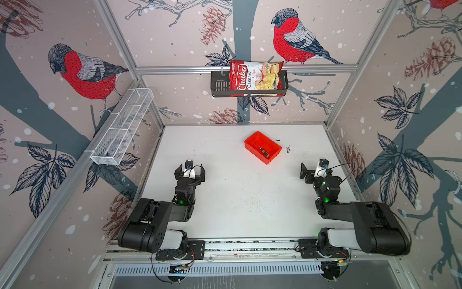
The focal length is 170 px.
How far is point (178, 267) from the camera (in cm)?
71.8
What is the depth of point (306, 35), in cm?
85.4
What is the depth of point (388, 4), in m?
0.738
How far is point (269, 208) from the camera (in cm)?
87.0
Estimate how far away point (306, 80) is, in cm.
103.2
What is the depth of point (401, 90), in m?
0.704
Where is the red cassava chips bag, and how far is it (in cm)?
(245, 75), 89.0 cm
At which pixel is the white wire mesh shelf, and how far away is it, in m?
(110, 150), 0.707 m
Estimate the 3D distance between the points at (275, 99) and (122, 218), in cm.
108.2
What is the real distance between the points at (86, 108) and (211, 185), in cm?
64.4
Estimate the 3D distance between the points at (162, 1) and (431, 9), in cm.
100.2
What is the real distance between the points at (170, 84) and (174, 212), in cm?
74.3
